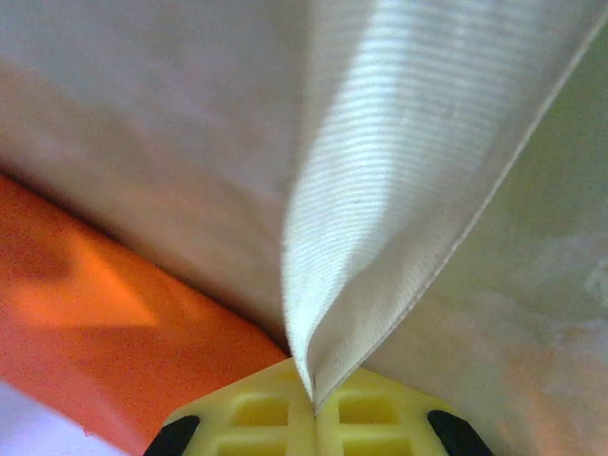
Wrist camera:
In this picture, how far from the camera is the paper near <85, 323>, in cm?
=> Its depth is about 13.3 cm.
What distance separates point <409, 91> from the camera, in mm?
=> The depth is 44 mm.
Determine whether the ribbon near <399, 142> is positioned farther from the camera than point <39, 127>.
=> no
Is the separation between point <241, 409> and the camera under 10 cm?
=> yes
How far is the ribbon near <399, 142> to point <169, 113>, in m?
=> It's about 0.045 m.
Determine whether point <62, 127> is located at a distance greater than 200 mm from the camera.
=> no
